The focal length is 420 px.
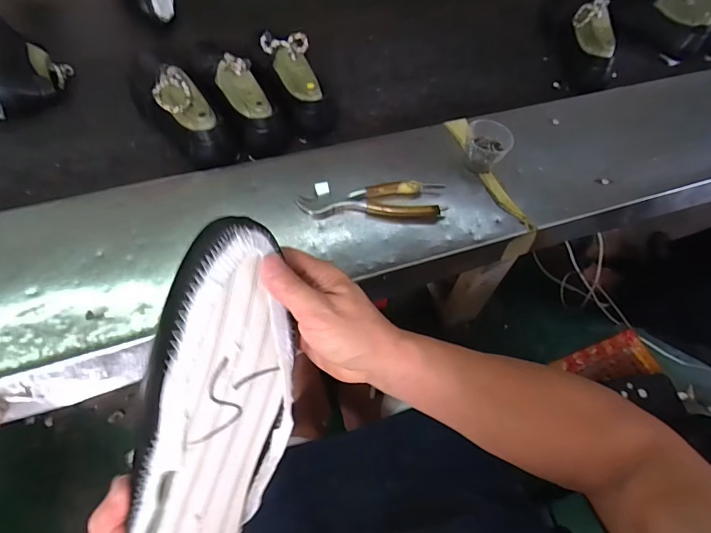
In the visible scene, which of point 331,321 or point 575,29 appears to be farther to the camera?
point 575,29

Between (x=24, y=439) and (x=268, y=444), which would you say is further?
(x=24, y=439)

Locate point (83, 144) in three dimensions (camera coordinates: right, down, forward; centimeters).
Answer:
(-41.5, -18.6, 65.7)

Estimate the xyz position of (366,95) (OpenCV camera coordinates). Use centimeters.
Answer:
(2.0, -29.7, 73.3)

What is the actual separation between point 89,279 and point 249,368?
0.979 ft

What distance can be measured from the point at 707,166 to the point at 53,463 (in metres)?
1.491

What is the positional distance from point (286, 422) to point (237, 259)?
5.36 inches

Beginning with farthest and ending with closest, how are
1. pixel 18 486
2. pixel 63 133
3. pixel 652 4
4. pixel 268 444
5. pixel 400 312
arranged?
pixel 400 312
pixel 18 486
pixel 652 4
pixel 63 133
pixel 268 444

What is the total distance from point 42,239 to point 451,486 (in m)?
0.599

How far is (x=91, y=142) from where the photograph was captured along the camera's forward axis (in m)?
0.658

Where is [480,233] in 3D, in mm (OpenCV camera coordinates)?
(162, -43, 542)

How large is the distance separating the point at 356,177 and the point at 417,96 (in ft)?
0.834

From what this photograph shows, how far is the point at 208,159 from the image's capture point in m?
0.607

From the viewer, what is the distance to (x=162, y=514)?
300 millimetres

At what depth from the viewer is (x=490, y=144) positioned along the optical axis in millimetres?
594

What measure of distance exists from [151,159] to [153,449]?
490 millimetres

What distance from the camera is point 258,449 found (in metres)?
0.333

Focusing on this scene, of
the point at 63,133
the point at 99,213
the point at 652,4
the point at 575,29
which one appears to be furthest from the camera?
the point at 652,4

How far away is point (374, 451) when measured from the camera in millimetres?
605

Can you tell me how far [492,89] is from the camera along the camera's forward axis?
0.764m

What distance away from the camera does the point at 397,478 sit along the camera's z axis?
1.882 ft

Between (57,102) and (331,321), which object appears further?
(57,102)

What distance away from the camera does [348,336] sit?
0.303m
